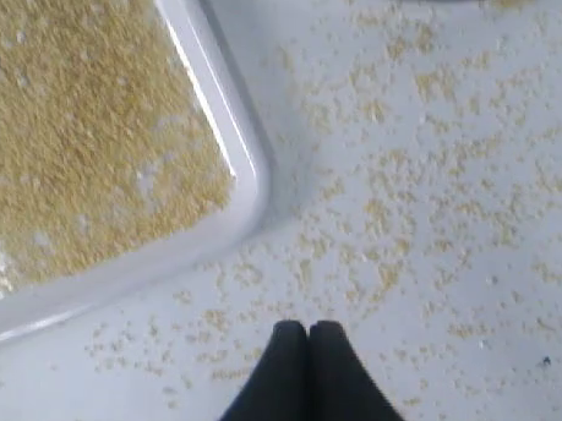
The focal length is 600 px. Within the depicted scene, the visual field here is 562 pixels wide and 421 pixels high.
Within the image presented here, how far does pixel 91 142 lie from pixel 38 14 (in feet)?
0.178

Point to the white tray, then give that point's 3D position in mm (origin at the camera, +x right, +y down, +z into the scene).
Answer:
(254, 184), at (-12, -11, 261)

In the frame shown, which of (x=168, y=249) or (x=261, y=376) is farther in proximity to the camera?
(x=168, y=249)

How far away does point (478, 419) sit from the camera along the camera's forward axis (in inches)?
11.10

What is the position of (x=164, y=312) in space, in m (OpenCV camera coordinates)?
(-0.051, 0.045, 0.266)

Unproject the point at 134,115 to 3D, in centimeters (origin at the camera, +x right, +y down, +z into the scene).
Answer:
(-6.1, -4.0, 25.4)

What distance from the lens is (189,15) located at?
0.252 metres

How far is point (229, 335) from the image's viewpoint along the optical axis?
0.270 metres

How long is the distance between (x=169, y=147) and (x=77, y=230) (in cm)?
5.2

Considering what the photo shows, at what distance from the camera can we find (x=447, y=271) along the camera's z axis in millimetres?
277

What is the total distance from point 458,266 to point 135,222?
147 millimetres

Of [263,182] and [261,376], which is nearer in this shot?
[261,376]

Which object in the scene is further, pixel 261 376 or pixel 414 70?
pixel 414 70

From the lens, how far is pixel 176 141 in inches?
10.16

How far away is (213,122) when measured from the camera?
259 mm

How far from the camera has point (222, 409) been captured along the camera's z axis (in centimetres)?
27.2

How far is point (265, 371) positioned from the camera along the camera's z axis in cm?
9.5

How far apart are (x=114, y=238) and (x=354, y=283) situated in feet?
0.352
